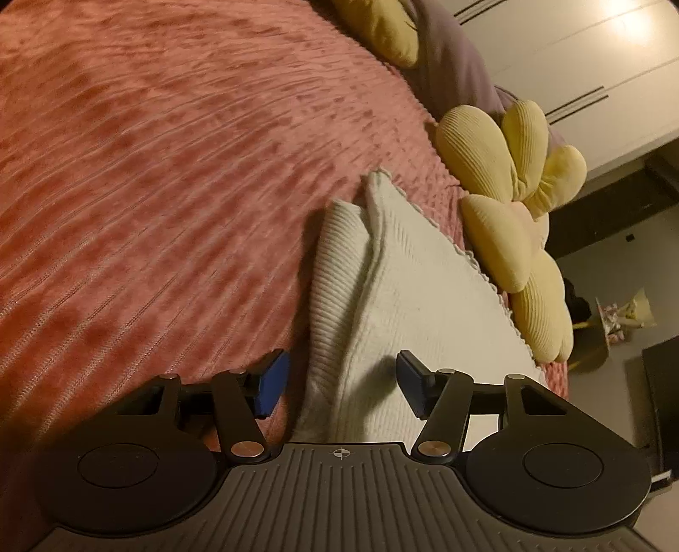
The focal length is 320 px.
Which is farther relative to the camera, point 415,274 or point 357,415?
point 415,274

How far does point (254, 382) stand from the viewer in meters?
0.099

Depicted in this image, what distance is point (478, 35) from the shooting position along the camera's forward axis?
131.1 cm

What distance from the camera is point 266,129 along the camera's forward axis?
190 millimetres

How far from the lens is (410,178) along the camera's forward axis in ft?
1.079

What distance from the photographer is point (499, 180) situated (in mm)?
463

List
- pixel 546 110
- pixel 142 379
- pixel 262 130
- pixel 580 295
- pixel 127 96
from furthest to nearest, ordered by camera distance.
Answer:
pixel 580 295
pixel 546 110
pixel 262 130
pixel 127 96
pixel 142 379

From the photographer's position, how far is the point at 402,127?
38.5 centimetres

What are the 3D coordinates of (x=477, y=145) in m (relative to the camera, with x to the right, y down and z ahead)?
(0.216, -0.213, 0.435)

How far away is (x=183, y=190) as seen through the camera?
138 mm

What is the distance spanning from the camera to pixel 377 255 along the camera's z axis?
0.601 feet

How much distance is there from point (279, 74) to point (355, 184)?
0.386 ft

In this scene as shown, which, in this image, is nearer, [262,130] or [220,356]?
[220,356]

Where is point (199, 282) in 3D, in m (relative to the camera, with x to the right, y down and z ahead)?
(-0.063, 0.001, 0.132)

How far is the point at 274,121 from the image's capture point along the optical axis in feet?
0.649

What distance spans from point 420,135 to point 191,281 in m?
0.416

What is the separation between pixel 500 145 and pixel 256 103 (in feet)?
1.423

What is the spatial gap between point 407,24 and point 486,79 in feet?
0.613

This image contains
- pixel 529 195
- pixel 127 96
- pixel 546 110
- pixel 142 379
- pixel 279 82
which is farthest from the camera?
pixel 546 110

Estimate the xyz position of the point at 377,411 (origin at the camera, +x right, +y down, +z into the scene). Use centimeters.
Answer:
(1.7, 6.0, 13.7)

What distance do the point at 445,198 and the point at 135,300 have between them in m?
0.374

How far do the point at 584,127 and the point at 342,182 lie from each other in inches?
83.34

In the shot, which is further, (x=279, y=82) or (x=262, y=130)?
(x=279, y=82)
